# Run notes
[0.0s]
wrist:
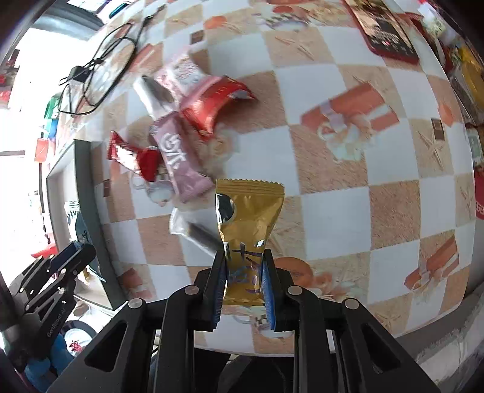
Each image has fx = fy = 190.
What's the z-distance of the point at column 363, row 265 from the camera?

17.6 cm

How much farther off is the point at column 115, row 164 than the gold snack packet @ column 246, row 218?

13.0 cm

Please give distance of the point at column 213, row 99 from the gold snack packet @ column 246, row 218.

13.5 cm

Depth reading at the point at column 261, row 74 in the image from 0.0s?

17.2 cm

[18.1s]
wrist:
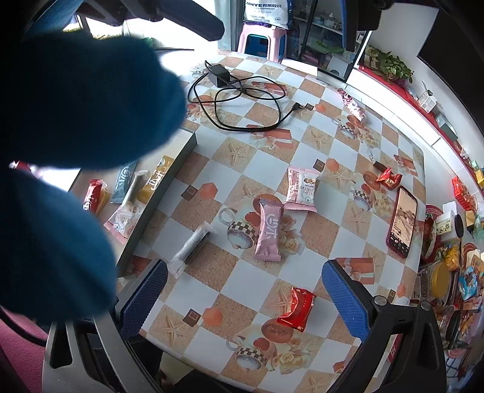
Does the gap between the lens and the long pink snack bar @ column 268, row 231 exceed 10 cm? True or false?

True

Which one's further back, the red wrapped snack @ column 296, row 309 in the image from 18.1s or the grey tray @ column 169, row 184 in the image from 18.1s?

The grey tray

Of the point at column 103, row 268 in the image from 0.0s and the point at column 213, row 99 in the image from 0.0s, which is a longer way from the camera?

The point at column 103, row 268 in the image from 0.0s

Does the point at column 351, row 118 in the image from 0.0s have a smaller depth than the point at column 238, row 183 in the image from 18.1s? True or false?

True

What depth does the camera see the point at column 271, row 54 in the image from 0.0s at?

16.5 cm

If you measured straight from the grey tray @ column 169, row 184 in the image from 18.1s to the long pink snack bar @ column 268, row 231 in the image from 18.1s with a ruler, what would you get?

16.5 cm

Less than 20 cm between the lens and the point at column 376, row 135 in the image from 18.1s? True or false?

False

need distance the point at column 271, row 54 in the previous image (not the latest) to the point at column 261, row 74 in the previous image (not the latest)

3.4 cm

